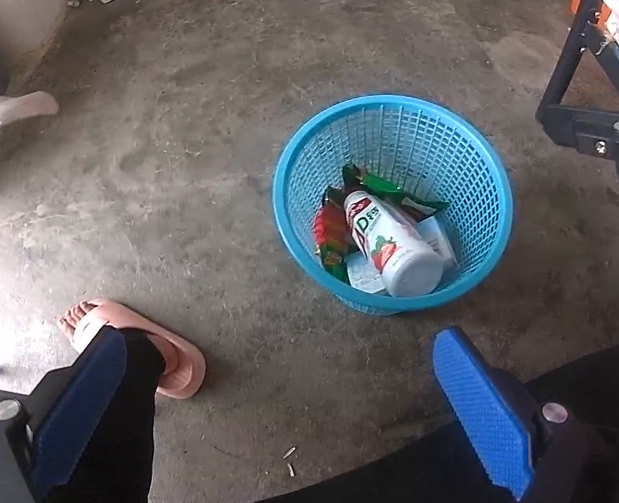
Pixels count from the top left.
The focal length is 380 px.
### How far away does the point at [315, 462] sit from the point where this was shot (centimeters)?
49.1 centimeters

### Find a pink slipper. Give the pixel, then the depth in centimeters.
[189, 369], 52.0 centimeters

### Point to a white drink bottle, then give the depth in centimeters.
[390, 244], 40.2 centimeters

